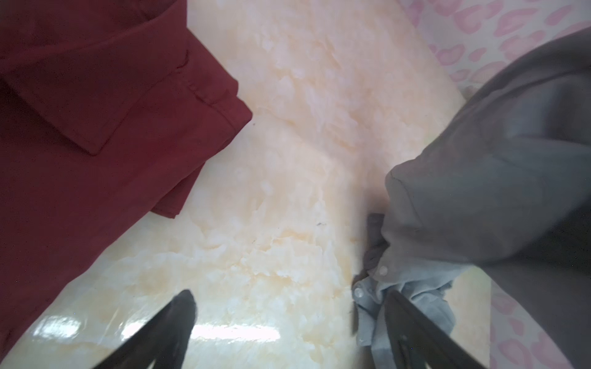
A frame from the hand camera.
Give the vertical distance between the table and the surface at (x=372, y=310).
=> 1.9 cm.
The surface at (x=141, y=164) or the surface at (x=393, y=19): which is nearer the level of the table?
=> The surface at (x=393, y=19).
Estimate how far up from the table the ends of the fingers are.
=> 13.0 cm.
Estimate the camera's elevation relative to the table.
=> 21.4 cm.
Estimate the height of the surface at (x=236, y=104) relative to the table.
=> 3.2 cm.
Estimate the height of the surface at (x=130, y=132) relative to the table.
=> 2.1 cm.
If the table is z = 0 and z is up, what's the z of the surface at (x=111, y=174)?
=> 3.0 cm.
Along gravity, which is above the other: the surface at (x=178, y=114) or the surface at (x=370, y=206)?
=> The surface at (x=178, y=114).
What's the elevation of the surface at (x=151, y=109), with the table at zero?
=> 1.8 cm.
